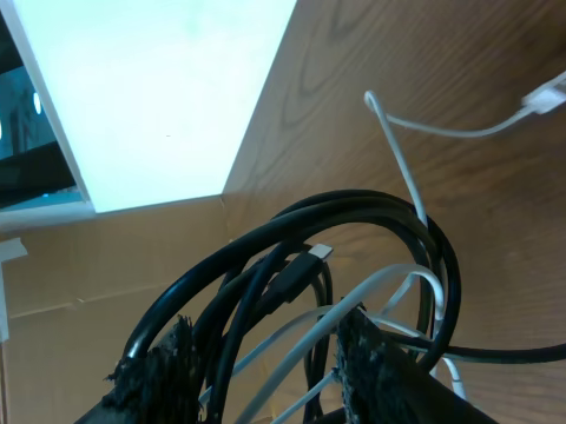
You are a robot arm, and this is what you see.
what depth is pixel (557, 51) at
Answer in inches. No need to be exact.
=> I'd estimate 10 in.
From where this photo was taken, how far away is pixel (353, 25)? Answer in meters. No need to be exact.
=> 0.42 m or so.
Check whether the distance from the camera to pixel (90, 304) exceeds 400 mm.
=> yep
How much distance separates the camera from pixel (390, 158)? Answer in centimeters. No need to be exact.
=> I'd say 40 cm.
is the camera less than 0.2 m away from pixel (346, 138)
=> nope
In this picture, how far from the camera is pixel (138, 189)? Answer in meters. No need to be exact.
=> It's about 0.94 m away.
